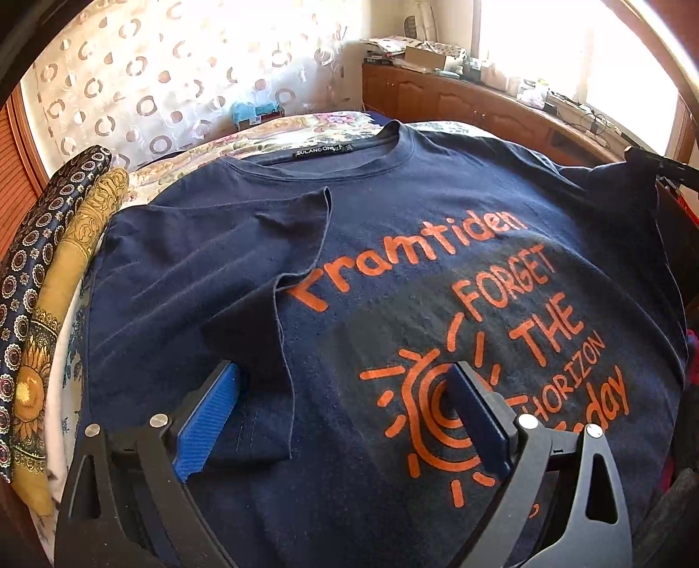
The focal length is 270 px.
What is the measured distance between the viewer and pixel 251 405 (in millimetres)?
99

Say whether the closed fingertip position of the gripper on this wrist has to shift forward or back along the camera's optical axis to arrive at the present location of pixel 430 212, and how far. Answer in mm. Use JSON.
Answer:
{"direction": "forward", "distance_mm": 45}

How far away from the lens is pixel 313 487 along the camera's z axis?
0.08 meters

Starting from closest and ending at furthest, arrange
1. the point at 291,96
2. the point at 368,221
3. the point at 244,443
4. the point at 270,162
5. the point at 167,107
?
the point at 244,443 → the point at 368,221 → the point at 270,162 → the point at 167,107 → the point at 291,96

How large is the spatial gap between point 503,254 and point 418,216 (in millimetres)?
62

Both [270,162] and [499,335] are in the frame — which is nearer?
[499,335]

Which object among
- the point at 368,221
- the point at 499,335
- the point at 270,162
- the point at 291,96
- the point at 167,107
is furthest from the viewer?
the point at 291,96

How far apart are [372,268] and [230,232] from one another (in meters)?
0.09

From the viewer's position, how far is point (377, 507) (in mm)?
76

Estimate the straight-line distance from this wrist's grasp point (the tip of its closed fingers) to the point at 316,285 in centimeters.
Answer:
4.3

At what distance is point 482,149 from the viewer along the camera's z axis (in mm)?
243

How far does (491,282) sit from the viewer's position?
0.14m

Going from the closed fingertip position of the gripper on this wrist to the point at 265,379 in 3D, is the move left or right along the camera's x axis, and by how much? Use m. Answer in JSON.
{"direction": "left", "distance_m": 0.031}

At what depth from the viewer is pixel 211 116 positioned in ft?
4.36

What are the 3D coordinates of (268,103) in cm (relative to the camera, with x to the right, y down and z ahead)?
(-49.9, -130.4, 143.4)

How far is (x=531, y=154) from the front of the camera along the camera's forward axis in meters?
0.23

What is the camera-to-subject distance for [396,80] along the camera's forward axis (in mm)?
1349

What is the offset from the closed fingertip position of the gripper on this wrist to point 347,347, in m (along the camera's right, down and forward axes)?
(0.002, -0.013, -0.014)

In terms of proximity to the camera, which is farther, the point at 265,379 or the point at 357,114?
the point at 357,114

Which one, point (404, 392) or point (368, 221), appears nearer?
point (404, 392)

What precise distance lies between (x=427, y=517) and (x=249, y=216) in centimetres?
19.4

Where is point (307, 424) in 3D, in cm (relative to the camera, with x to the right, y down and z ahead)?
(-1.4, 4.9, 9.6)

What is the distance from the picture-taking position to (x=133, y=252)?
15.4cm

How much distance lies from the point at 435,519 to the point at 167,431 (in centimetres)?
9.7

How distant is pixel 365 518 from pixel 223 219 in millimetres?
189

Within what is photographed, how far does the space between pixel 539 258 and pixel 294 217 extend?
6.61 inches

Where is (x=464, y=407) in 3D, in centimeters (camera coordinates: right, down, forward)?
(4.4, 4.0, 8.6)
